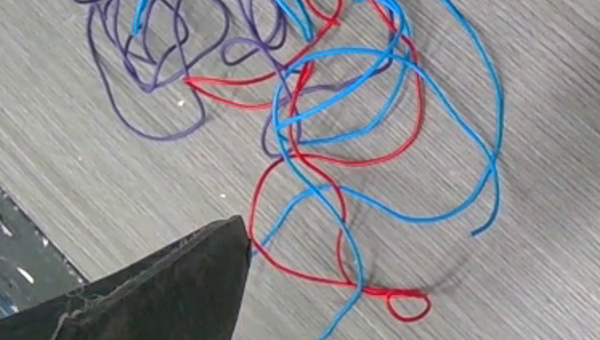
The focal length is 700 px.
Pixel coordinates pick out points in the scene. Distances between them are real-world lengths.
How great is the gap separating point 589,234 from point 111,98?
239mm

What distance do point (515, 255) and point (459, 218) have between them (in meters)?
0.029

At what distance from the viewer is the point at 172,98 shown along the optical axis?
36.3 cm

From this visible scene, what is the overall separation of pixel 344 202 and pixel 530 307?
0.315 ft

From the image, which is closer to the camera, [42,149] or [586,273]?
[586,273]

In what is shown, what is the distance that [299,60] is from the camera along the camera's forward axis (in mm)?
314

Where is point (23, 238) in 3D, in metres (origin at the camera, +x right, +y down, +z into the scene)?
(-0.155, 0.039, 0.444)

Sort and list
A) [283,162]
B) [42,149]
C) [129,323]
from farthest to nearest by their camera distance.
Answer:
1. [42,149]
2. [283,162]
3. [129,323]

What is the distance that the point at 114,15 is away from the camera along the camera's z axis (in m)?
0.367

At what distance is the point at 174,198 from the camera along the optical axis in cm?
37.6

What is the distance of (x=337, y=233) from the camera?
327 mm

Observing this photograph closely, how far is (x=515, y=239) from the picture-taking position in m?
0.280

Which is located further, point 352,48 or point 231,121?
point 231,121

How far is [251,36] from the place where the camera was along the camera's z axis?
30.1 centimetres

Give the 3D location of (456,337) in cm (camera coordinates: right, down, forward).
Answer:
(7.0, 7.5, 30.5)

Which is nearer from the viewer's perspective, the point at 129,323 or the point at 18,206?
the point at 129,323

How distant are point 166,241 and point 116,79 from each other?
87 mm

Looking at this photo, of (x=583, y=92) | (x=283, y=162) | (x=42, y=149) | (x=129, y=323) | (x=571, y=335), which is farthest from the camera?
(x=42, y=149)

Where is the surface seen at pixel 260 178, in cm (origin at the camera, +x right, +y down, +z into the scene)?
(-1.7, 0.4, 34.2)

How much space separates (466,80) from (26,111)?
0.840ft

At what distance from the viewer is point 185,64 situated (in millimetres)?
331

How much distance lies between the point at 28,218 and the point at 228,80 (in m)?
0.184

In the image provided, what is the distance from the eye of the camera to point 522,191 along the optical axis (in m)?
0.274
